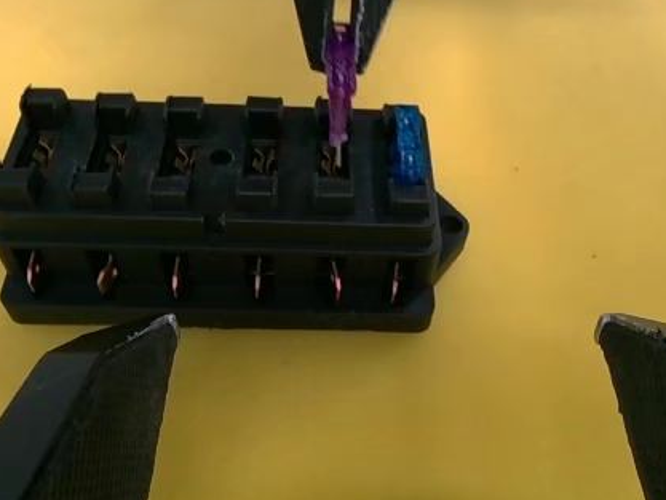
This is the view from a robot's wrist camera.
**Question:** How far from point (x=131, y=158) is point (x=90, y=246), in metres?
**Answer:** 0.021 metres

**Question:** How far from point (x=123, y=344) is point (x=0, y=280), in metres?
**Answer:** 0.080 metres

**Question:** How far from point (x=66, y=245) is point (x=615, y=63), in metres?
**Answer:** 0.168 metres

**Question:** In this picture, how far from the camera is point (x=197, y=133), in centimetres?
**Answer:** 13.8 centimetres

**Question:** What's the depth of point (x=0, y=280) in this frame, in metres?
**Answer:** 0.144 metres

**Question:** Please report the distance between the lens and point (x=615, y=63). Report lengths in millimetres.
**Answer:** 198 millimetres

